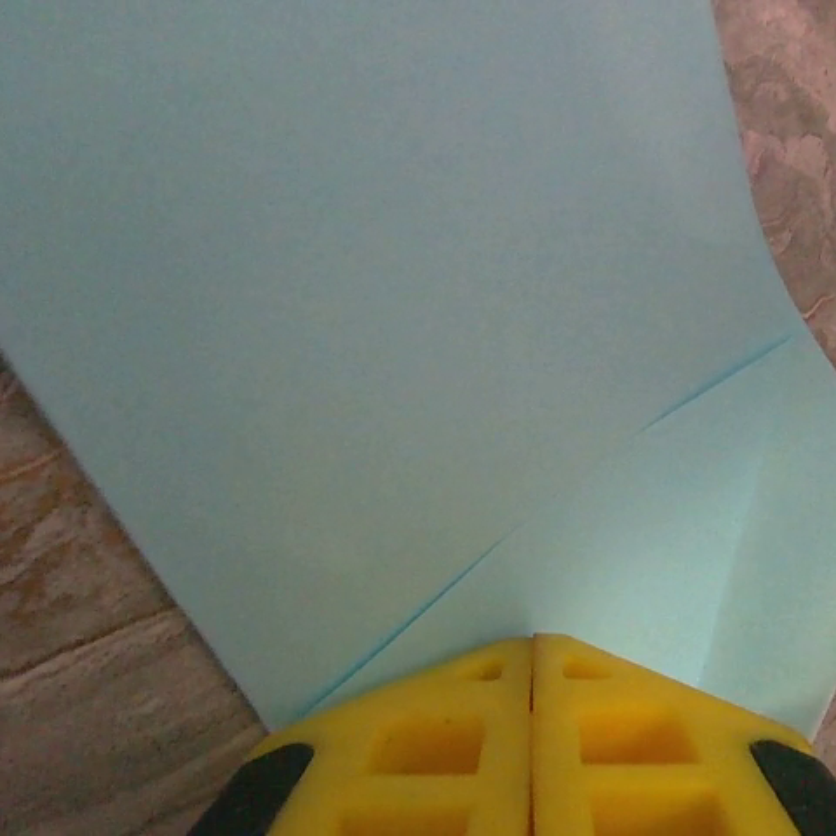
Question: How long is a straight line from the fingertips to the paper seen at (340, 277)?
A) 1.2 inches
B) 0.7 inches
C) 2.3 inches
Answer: C

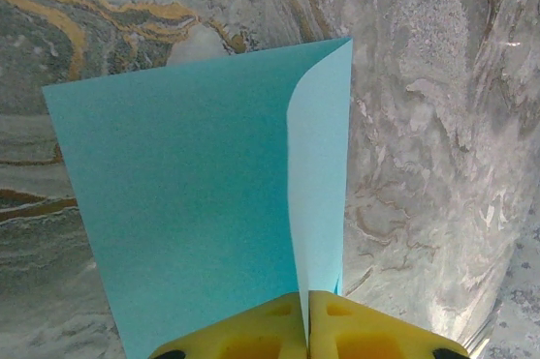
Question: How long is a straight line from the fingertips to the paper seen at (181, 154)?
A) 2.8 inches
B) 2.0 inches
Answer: B

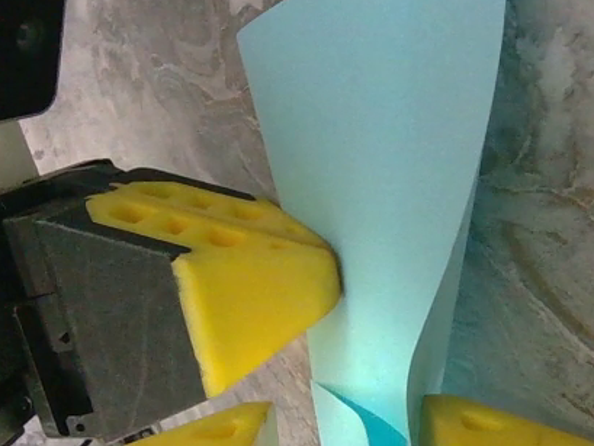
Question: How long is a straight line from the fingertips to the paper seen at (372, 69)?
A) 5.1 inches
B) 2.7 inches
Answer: B

